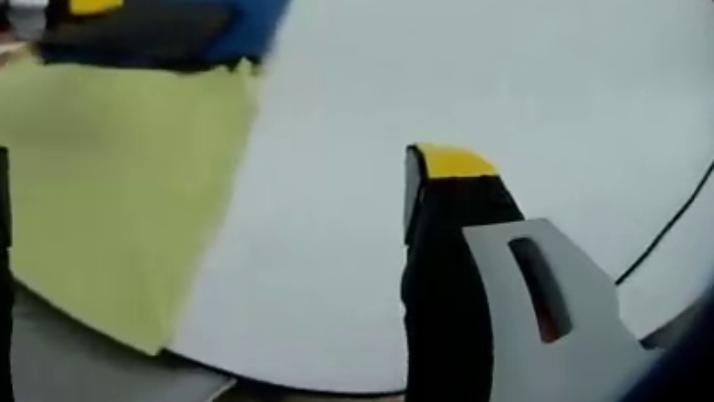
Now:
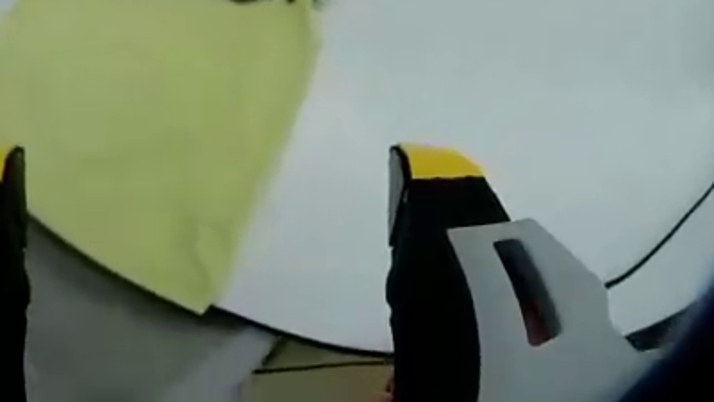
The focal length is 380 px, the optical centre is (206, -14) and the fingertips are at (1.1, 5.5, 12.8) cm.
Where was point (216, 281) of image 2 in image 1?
[167, 326]
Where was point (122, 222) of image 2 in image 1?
[82, 275]
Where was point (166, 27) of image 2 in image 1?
[119, 101]
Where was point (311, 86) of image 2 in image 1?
[249, 150]
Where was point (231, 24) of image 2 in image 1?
[176, 96]
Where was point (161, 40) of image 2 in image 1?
[114, 113]
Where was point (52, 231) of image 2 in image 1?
[22, 284]
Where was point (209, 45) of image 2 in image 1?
[156, 117]
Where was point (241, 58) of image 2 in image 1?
[184, 127]
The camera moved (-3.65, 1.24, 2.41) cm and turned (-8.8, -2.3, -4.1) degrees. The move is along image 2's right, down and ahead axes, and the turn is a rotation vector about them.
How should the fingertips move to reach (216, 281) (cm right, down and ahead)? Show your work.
Same point in image 1: (167, 326)
Lens distortion: too large to triangulate
Estimated depth ≈ 16.2 cm
Right of the camera ≈ 0.6 cm
Down from the camera ≈ 16.2 cm
From the fingertips = (right, down, depth) - fingertips = (0.6, 16.2, 16.2) - (1.1, 5.5, 12.8) = (-0.5, 10.7, 3.4) cm
Is that point where the fingertips would close? no
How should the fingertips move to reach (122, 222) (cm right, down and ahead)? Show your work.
Same point in image 1: (82, 275)
Lens distortion: too large to triangulate
Estimated depth ≈ 20.5 cm
Right of the camera ≈ -5.4 cm
Down from the camera ≈ 15.1 cm
From the fingertips = (right, down, depth) - fingertips = (-5.4, 15.1, 20.5) - (1.1, 5.5, 12.8) = (-6.5, 9.6, 7.7) cm
Is that point where the fingertips would close? no
